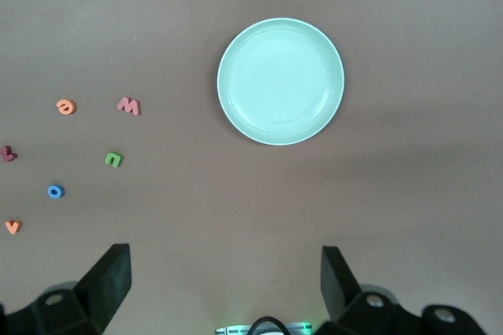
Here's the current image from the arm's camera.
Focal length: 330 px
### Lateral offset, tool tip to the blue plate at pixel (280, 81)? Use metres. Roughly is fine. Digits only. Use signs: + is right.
0.06

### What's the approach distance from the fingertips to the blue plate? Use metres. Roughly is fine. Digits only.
0.38

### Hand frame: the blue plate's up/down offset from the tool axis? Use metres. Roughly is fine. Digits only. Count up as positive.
0.10

